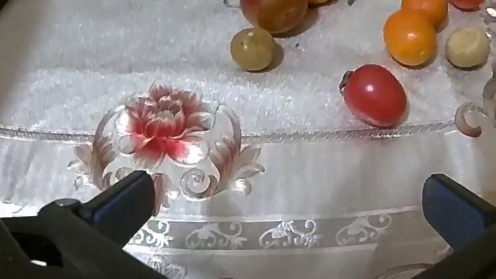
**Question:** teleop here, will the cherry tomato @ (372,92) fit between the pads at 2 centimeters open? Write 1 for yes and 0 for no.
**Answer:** 0

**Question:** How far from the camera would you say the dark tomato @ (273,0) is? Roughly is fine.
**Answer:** 24 centimeters.

